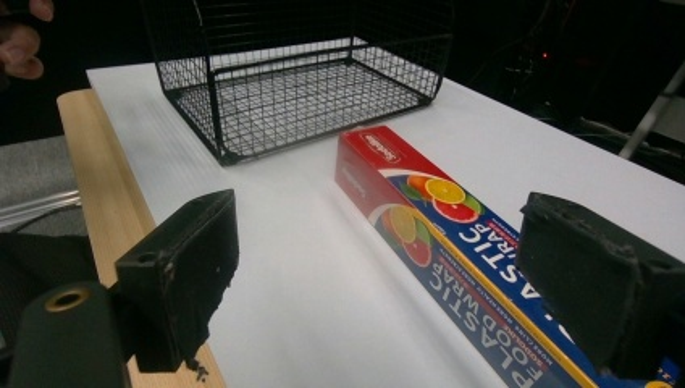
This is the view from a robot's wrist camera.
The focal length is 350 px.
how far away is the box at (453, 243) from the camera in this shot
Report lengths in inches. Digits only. 8.8
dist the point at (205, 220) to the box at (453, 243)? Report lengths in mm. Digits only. 185
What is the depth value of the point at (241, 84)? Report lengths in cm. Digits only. 51.7
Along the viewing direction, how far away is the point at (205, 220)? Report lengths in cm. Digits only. 6.9
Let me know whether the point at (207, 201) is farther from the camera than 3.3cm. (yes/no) yes
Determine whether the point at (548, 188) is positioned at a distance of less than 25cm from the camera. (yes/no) no
